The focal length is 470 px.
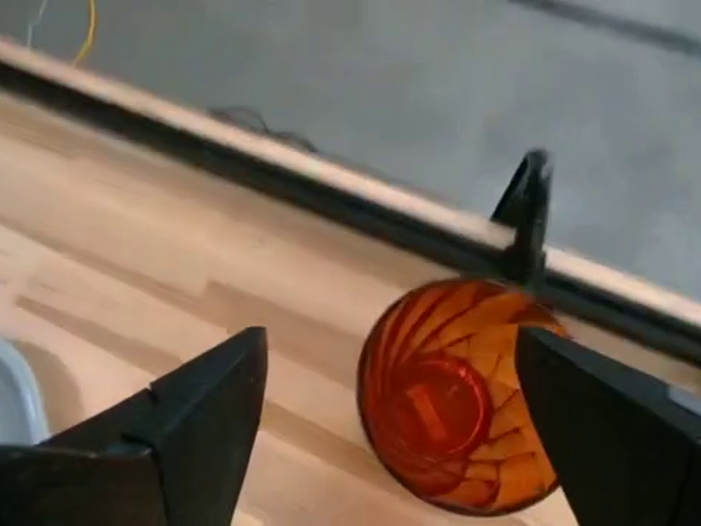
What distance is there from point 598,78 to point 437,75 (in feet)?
1.191

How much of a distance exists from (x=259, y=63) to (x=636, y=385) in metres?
1.175

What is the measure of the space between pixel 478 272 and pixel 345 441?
13.1 centimetres

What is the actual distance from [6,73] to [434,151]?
0.785 meters

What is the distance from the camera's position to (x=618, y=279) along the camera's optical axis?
0.281 m

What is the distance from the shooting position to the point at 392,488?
0.870 ft

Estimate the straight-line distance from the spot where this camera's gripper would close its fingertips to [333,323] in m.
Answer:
0.192

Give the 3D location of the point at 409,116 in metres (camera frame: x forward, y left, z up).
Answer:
(1.045, -0.131, 0.324)

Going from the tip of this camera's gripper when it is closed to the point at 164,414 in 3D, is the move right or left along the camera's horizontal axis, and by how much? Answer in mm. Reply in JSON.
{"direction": "left", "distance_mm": 37}

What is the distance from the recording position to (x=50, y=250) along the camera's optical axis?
326mm

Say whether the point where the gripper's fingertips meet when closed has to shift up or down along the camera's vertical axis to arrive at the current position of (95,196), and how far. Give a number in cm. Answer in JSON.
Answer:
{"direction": "up", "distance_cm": 6.6}

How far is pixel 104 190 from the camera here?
0.340 meters

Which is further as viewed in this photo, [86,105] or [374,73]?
[374,73]

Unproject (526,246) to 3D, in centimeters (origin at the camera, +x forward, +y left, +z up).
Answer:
(27.8, -10.3, 1.0)

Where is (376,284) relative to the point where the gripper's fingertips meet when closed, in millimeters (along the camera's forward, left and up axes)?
(197, -5, 5)

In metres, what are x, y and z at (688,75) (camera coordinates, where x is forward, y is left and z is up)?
(1.065, -0.770, 0.428)

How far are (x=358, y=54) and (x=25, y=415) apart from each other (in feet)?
3.421

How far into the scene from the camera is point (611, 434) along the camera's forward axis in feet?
0.241

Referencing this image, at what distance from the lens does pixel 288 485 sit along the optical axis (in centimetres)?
26.8

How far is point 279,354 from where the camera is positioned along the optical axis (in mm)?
294

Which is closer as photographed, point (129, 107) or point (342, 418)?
point (342, 418)

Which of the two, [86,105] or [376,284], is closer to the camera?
[376,284]

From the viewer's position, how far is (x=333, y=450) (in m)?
0.273

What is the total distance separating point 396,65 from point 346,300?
0.935 meters

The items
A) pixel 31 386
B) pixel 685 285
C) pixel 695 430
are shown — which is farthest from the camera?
pixel 685 285

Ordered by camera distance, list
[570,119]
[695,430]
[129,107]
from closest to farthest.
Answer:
[695,430] < [129,107] < [570,119]

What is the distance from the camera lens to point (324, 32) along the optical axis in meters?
1.139
